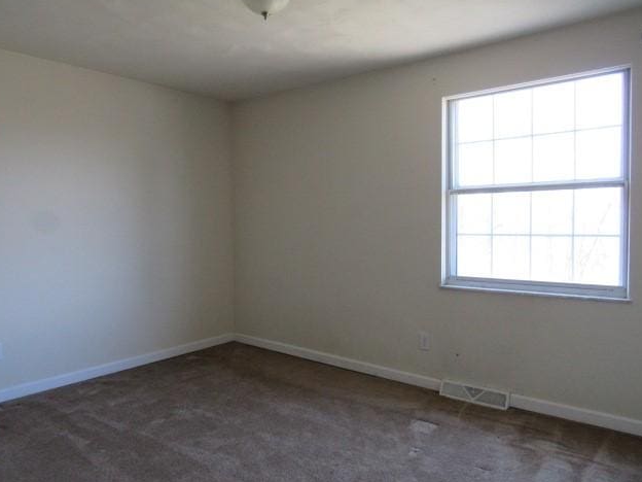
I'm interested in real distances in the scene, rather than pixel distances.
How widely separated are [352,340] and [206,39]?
2.62 metres

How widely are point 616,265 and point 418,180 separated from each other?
4.70 ft

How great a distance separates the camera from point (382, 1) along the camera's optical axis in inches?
103

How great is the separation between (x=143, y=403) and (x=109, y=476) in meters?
0.96

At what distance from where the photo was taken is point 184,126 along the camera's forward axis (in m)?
4.53

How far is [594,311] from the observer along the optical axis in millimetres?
2953

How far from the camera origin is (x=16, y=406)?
3.27 m

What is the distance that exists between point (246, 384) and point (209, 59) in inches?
99.4

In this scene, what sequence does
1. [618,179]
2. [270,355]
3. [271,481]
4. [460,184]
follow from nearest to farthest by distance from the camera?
[271,481]
[618,179]
[460,184]
[270,355]

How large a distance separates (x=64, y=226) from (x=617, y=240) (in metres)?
3.94

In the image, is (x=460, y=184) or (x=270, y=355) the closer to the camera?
(x=460, y=184)

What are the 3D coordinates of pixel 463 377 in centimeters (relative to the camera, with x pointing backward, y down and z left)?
(-348, 101, -105)

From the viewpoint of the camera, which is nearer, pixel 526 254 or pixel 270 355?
pixel 526 254

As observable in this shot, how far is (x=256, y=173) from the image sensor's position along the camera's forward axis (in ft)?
15.7

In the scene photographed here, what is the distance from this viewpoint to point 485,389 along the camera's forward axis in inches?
132

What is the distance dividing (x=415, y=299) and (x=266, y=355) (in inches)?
63.5

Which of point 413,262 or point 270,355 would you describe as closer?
point 413,262

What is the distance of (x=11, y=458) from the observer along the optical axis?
8.39 ft

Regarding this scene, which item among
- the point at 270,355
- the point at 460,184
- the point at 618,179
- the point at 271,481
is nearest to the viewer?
the point at 271,481

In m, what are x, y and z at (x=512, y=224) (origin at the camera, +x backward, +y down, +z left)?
(-3.33, -0.12, -1.35)

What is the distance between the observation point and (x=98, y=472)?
2.43m

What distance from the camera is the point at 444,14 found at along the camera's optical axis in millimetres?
2792

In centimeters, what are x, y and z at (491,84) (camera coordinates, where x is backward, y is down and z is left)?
(-328, -109, -119)
